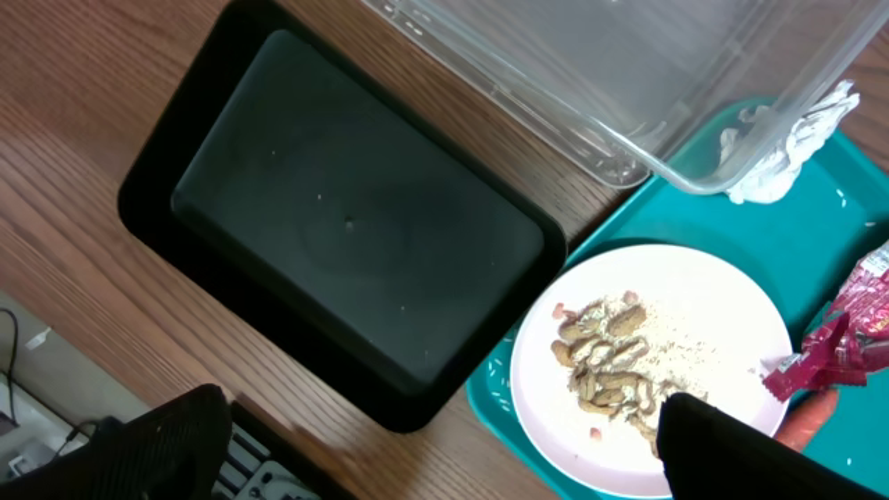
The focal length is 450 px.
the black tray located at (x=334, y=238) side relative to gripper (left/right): Left.
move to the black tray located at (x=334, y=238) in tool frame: Left: 0.08 m / down: 0.07 m / forward: 0.24 m.
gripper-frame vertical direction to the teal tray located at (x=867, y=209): Down.
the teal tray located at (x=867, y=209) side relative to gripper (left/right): Right.
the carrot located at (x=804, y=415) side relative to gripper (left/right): Right.
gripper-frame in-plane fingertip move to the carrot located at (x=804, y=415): Right: 0.25 m / down: 0.16 m.
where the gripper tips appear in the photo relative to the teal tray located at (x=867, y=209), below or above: Below.
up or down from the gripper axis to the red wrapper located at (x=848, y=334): Down.
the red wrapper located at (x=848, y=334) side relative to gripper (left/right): Right.
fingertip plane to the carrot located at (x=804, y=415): 0.16 m.
